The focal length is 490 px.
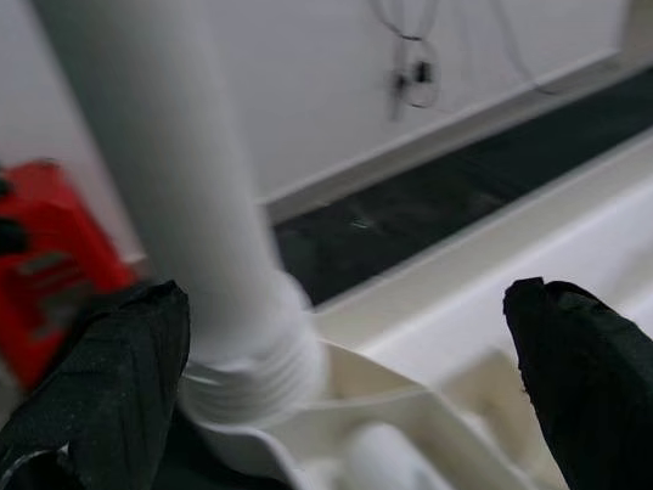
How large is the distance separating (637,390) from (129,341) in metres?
0.072

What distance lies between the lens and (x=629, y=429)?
0.068 meters

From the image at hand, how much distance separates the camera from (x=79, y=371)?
0.069 meters

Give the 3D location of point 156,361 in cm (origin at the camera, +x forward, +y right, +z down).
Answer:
(8.3, -2.9, 2.0)

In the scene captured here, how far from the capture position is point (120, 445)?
67 millimetres

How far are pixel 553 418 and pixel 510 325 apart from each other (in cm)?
2.4

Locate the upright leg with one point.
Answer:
(148, 147)

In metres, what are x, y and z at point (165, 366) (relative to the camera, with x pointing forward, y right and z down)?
(0.088, -0.028, 0.022)

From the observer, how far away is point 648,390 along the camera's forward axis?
0.216ft

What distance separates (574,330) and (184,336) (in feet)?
0.233

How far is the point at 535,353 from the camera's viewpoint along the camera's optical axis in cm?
9.2

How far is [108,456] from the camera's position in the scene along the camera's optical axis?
64mm

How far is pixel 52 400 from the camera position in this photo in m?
0.063

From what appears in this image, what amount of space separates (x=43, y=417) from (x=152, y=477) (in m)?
0.021

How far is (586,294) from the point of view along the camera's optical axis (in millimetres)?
89
